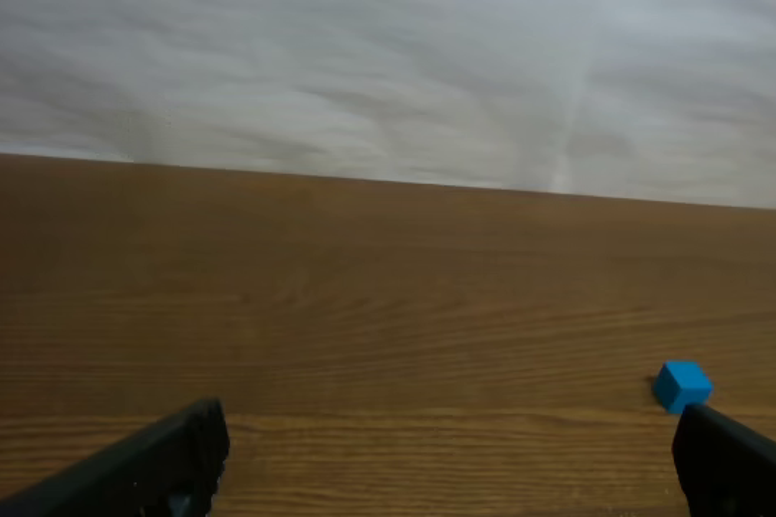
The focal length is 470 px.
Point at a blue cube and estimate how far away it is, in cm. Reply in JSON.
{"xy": [683, 387], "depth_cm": 33.5}
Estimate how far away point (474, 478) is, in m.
0.280
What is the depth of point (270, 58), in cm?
53.2
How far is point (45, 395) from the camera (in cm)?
28.8
